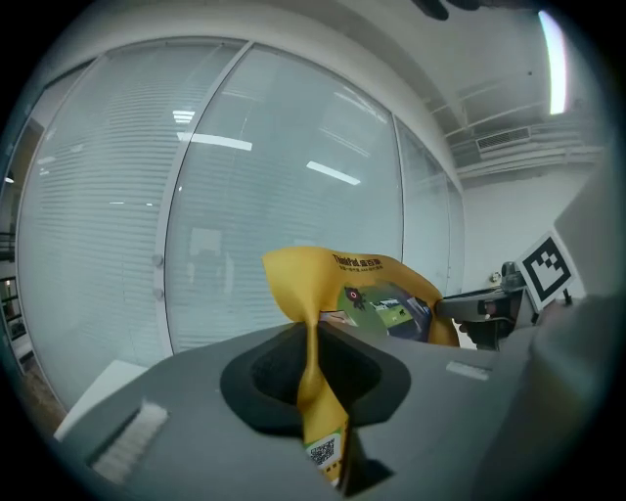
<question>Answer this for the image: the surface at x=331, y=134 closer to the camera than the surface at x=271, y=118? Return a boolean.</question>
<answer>false</answer>
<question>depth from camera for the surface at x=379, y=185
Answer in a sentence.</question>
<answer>I'd estimate 0.692 m.</answer>
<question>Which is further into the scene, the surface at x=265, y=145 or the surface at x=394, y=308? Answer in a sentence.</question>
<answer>The surface at x=265, y=145 is the farther one.</answer>
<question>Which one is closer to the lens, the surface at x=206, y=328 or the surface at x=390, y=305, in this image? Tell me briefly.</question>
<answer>The surface at x=390, y=305, by the look of it.</answer>
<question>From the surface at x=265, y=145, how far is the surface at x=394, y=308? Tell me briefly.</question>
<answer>Roughly 0.573 m.</answer>
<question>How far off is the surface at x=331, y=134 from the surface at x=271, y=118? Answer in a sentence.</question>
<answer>I'd say 0.266 m.</answer>
